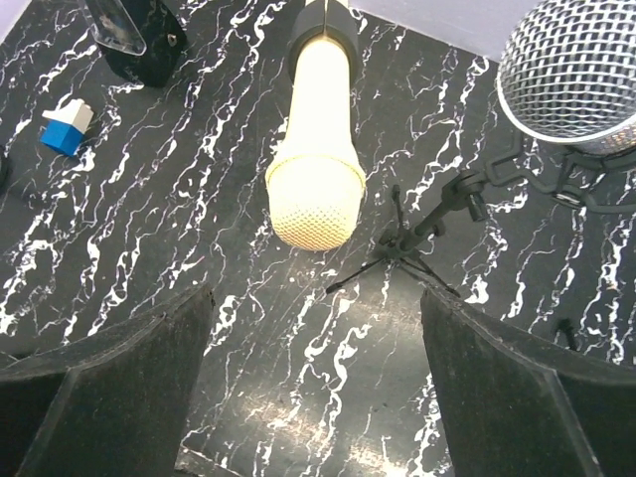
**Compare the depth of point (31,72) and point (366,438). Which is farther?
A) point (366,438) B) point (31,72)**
B)

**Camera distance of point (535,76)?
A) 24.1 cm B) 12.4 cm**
B)

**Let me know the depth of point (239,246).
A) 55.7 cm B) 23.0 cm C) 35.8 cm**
A)

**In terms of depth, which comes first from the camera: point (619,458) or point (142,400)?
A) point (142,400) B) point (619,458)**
B)

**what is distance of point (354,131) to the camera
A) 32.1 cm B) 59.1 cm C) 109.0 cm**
B)

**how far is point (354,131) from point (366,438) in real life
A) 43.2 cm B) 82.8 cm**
A)

